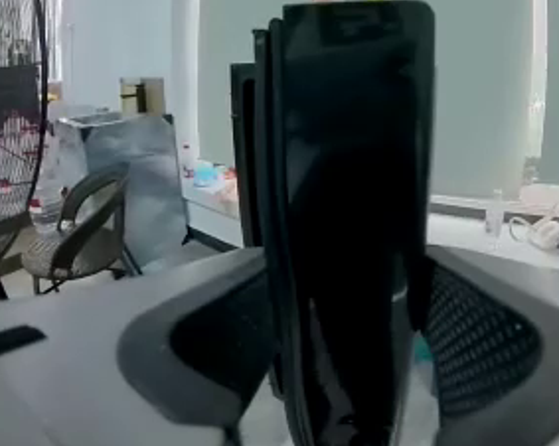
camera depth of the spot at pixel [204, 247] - 2.0 m.
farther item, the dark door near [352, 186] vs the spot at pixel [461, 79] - The spot at pixel [461, 79].
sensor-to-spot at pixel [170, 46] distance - 1.5 m.
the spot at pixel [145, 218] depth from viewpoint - 1.7 m.
